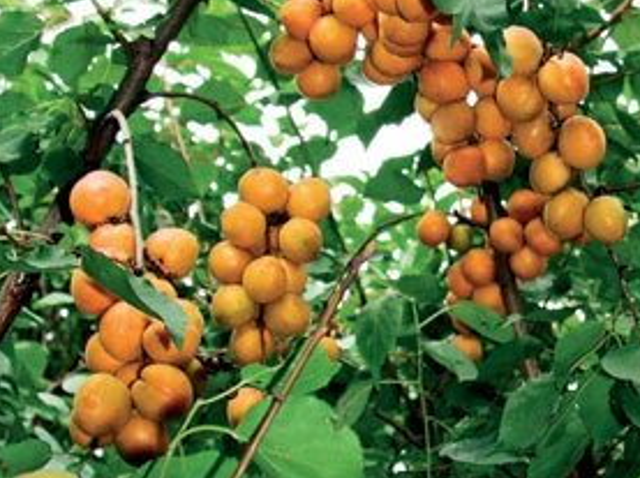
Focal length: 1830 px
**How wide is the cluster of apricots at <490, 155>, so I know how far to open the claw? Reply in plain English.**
The cluster of apricots at <490, 155> is roughly 0.13 metres across.

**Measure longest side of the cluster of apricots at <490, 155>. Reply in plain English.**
The overall length of the cluster of apricots at <490, 155> works out to 0.27 metres.

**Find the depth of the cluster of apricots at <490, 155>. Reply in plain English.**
In this image, the depth of the cluster of apricots at <490, 155> is roughly 1.49 metres.

